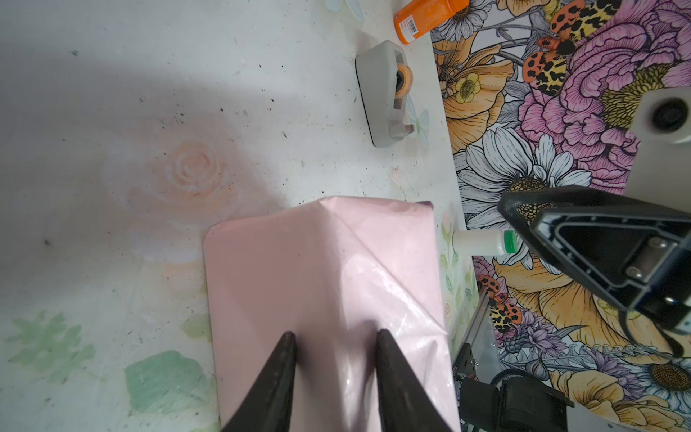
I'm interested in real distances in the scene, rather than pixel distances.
The segment joining pixel (x=590, y=356) and pixel (x=406, y=80) has a length of 28 in.
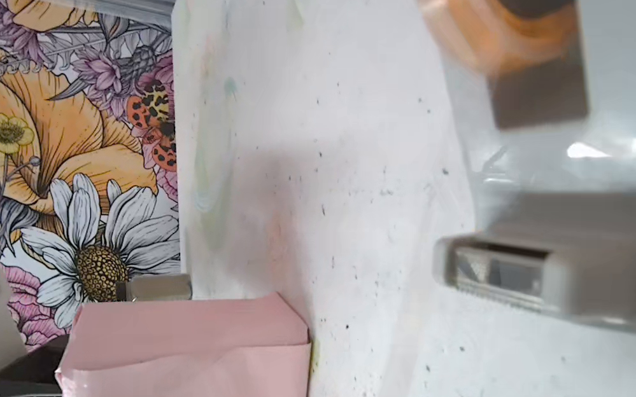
The segment joining pixel (x=372, y=45) and pixel (x=334, y=310) has a length of 5 in.
